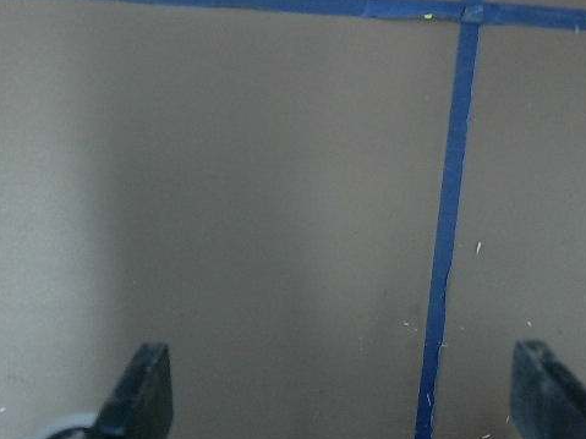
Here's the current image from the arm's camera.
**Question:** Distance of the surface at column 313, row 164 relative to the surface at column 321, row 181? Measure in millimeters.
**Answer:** 9

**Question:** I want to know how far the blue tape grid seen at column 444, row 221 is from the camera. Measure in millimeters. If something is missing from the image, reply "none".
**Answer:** 283

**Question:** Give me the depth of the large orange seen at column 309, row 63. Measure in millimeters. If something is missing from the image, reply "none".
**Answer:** none

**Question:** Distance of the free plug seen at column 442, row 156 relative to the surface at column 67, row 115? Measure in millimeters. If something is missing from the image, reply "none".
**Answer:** none

